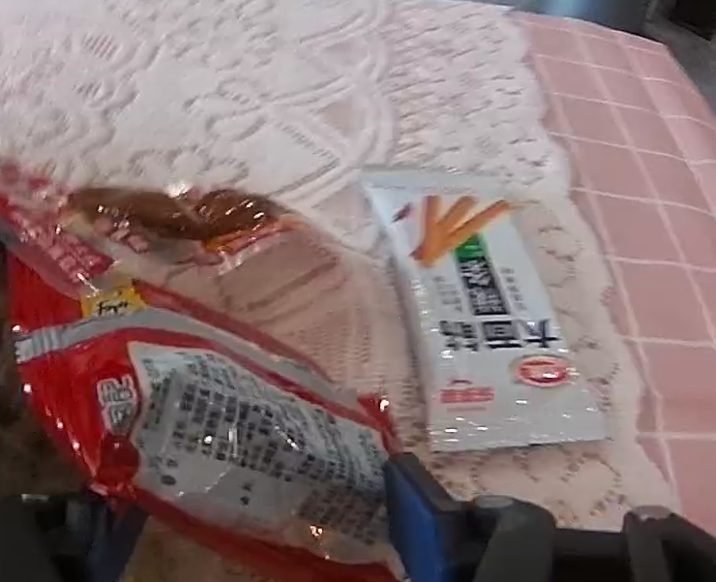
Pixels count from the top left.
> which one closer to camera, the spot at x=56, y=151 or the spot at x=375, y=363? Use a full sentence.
Of the spot at x=375, y=363 and the spot at x=56, y=151, the one nearer the lens is the spot at x=375, y=363.
